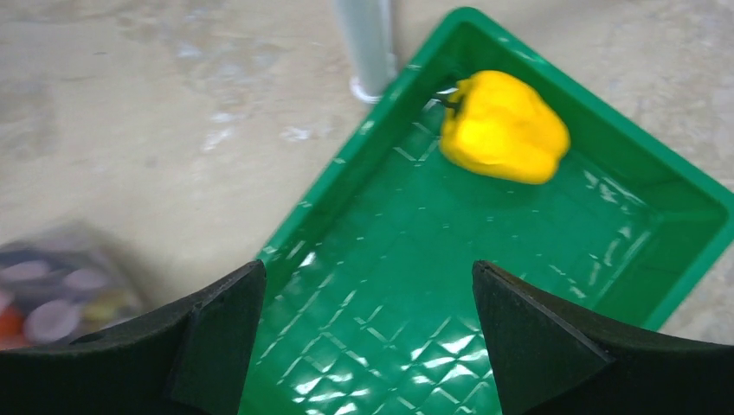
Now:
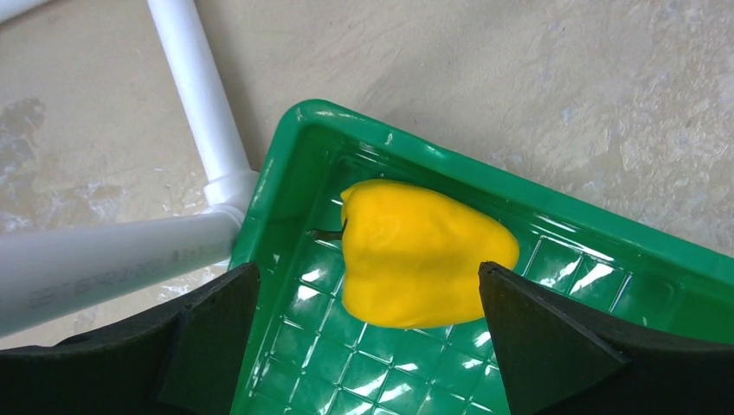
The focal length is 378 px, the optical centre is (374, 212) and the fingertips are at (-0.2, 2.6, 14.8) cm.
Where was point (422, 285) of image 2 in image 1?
[510, 137]
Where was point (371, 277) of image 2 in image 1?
[482, 120]
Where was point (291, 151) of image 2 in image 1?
[447, 38]
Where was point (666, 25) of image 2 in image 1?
[689, 46]
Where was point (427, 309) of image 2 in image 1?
[508, 155]
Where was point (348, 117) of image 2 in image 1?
[490, 23]
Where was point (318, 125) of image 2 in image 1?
[470, 24]
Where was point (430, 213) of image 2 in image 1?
[528, 94]
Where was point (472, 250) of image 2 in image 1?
[544, 127]
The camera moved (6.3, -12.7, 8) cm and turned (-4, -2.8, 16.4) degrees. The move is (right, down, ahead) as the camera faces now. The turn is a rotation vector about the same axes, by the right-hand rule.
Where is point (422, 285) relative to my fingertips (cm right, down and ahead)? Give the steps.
In image 1: (510, 137)
Lens distortion: small
Corrected for the turn = (510, 137) rotated by (4, 2.8, -16.4) degrees = (502, 68)
Shift in y = 68 - 285 = -217 px
Pixels from centre = 68 - 212 = -144 px
Depth = (focal length · move down - pixels from centre · move ahead) / shift = (378 · (-12.7) - (-144) · 8) / (-217) = (-4800.6 - (-1152)) / (-217) = -3648.6 / (-217) = 16.8 cm
Right of the camera = (x - centre x) · depth / focal length = (422 - 374) · 16.8 / 378 = 2.1 cm
Down from the camera = (y - centre y) · depth / focal length = (285 - 212) · 16.8 / 378 = 3.2 cm
From the fingertips = (right, down, depth) - fingertips = (2.1, 3.2, 16.8) - (-0.2, 2.6, 14.8) = (2.3, 0.6, 2.0) cm
Would closing now pinch that exact spot? no
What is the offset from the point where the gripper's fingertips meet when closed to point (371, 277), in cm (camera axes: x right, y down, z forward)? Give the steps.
In image 1: (482, 120)
Lens distortion: small
Corrected for the turn = (482, 120) rotated by (4, 2.8, -16.4) degrees = (469, 60)
Shift in y = 60 - 277 = -217 px
Pixels from centre = 60 - 212 = -152 px
Depth = (focal length · move down - pixels from centre · move ahead) / shift = (378 · (-12.7) - (-152) · 8) / (-217) = (-4800.6 - (-1216)) / (-217) = -3584.6 / (-217) = 16.5 cm
Right of the camera = (x - centre x) · depth / focal length = (371 - 374) · 16.5 / 378 = -0.1 cm
Down from the camera = (y - centre y) · depth / focal length = (277 - 212) · 16.5 / 378 = 2.8 cm
From the fingertips = (right, down, depth) - fingertips = (-0.1, 2.8, 16.5) - (-0.2, 2.6, 14.8) = (0.1, 0.2, 1.7) cm
Would closing now pinch that exact spot? maybe
